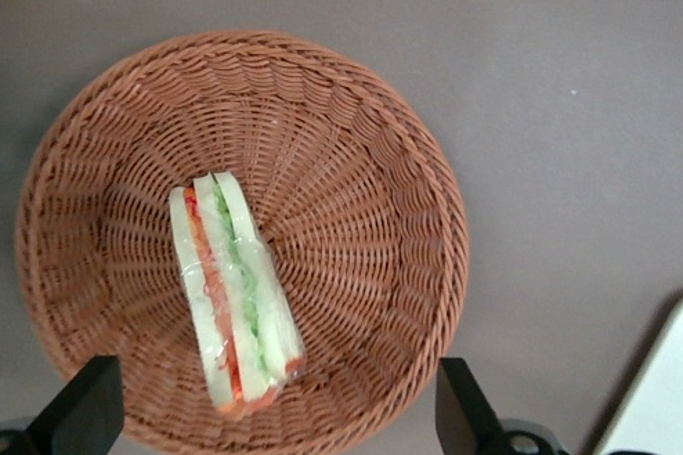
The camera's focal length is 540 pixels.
The sandwich has a depth from the camera of 0.29 meters.
The sandwich has a width of 0.05 meters.
